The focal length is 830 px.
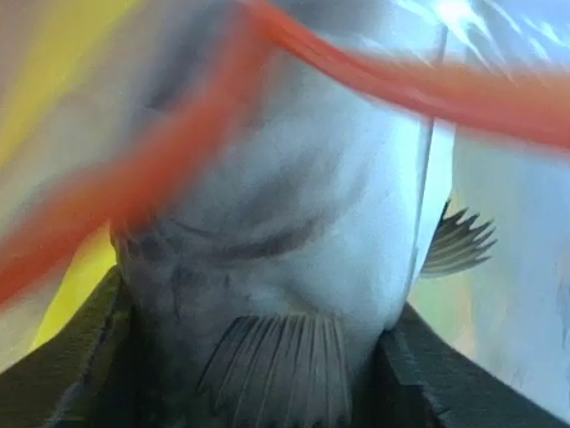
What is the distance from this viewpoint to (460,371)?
0.318 feet

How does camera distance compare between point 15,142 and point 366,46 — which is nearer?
point 366,46

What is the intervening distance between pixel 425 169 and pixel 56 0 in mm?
193

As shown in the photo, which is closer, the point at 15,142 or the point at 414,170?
the point at 414,170

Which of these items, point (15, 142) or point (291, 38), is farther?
point (15, 142)

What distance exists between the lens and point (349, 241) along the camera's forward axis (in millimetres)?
109

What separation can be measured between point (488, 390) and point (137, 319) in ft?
0.160

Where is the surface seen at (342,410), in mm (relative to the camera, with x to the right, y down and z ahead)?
(8, 27, 114)

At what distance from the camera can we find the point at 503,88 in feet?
0.355

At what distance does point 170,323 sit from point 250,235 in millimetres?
17

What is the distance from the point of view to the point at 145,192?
111 millimetres

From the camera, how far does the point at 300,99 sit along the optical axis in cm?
10.7

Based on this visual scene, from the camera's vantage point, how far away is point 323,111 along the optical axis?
0.350ft

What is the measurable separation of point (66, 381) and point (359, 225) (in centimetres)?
4.2

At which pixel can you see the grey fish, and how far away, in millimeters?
[278,271], 109 millimeters

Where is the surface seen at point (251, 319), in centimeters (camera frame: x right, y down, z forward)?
(-0.5, 1.4, 11.1)

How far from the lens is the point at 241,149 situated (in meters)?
0.108

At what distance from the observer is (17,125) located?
27.3 centimetres
